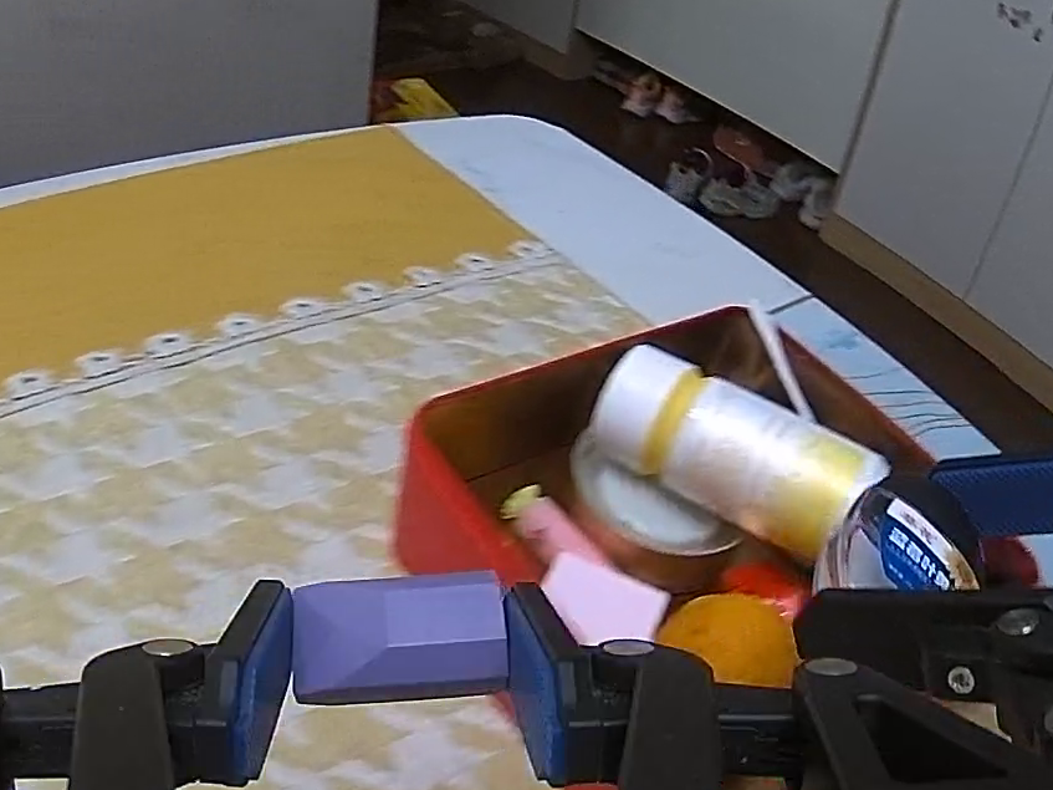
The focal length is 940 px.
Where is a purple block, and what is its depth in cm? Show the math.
Position in the image: (429, 632)
Opposite edges: (394, 579), (402, 699)
Size in pixels = √((402 − 394)² + (699 − 579)²) = 120 px
True size ≈ 2.0 cm
Depth = focal length × true size ÷ size in pixels = 940 × 2.0 ÷ 120 = 15.7 cm
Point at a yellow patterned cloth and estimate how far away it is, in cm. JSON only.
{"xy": [56, 515], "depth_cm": 34.8}
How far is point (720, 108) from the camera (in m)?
2.465
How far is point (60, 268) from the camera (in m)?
0.471
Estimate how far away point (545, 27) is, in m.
2.743
